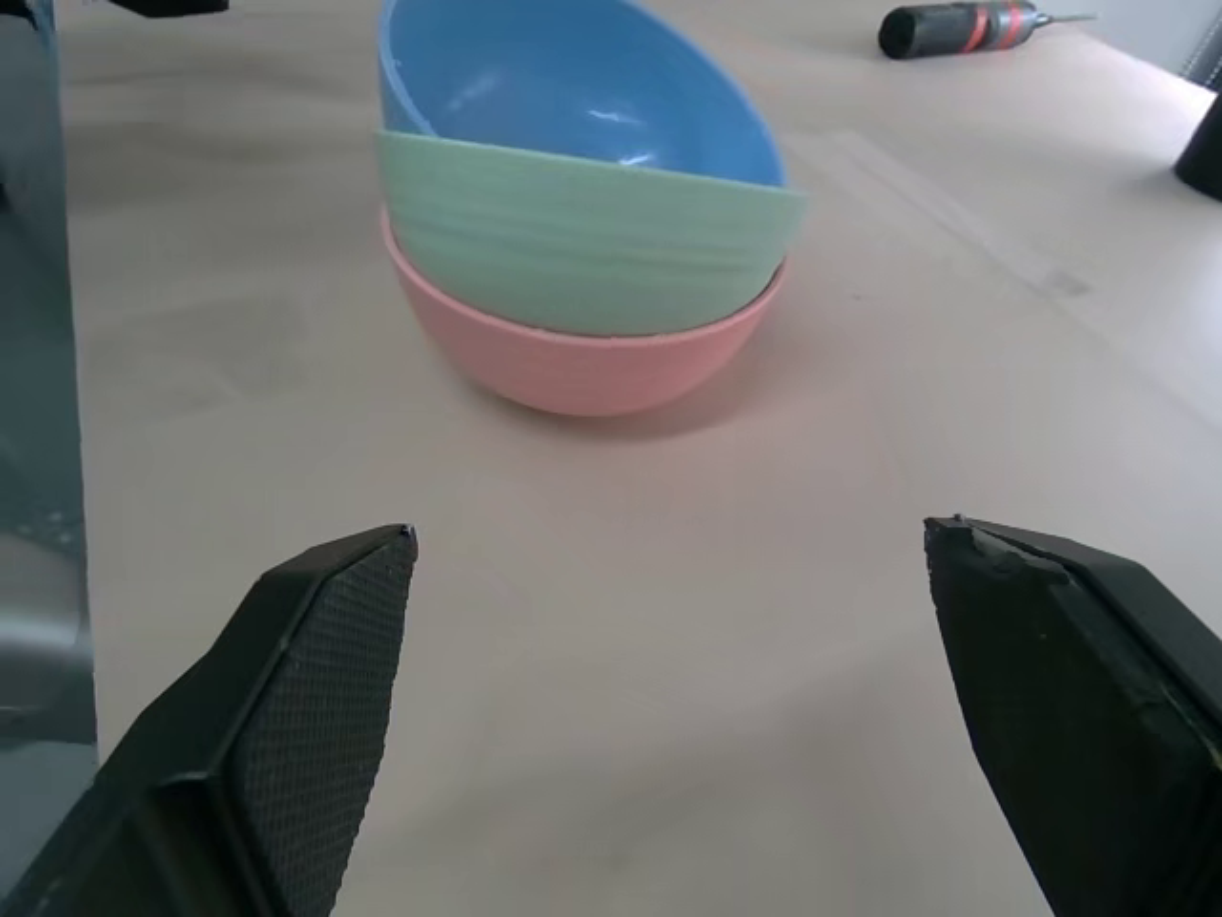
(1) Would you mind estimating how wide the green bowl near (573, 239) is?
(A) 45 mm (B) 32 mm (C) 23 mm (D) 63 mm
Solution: A
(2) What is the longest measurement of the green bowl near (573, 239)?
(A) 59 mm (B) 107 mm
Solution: B
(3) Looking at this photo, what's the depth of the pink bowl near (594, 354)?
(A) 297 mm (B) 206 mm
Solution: B
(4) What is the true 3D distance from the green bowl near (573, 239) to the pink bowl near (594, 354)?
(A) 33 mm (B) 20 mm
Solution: A
